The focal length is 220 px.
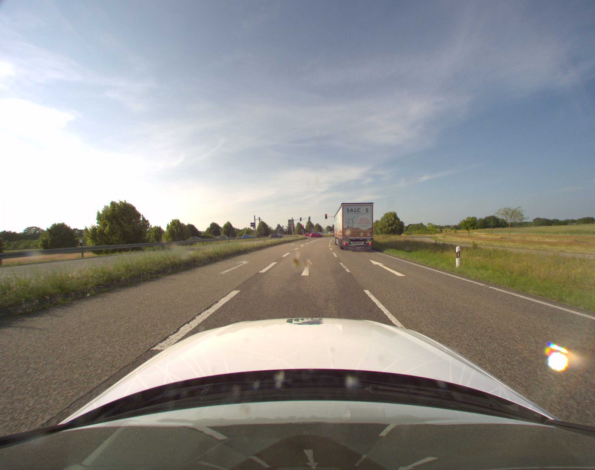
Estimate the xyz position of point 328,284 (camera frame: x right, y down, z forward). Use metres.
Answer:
(0.79, 1.50, 6.58)

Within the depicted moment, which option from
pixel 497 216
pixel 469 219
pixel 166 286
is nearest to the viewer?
pixel 166 286

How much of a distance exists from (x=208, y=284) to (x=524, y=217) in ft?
118

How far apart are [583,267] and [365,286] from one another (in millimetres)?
8776

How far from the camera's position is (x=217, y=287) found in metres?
6.53

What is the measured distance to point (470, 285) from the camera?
6543 mm

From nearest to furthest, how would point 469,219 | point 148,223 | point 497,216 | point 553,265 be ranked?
point 553,265 < point 148,223 < point 497,216 < point 469,219

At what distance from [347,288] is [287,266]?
15.6 ft

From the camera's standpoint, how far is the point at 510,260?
1205 cm

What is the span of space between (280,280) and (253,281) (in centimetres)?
91

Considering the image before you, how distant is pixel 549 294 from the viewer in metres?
5.26

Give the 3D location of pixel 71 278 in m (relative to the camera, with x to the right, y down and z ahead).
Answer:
(-6.24, 1.19, 6.04)

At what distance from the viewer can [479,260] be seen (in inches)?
490

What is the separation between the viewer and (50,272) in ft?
19.7

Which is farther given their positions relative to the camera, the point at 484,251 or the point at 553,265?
the point at 484,251

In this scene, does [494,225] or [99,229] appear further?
[494,225]

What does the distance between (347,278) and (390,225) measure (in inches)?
2235

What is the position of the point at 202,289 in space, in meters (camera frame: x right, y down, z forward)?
(-2.81, 1.55, 6.32)

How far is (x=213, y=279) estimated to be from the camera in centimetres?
763

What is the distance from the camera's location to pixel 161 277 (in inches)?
317

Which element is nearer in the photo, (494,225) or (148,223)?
(148,223)

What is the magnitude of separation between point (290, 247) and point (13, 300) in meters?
20.8

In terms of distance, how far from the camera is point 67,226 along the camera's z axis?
67.0m
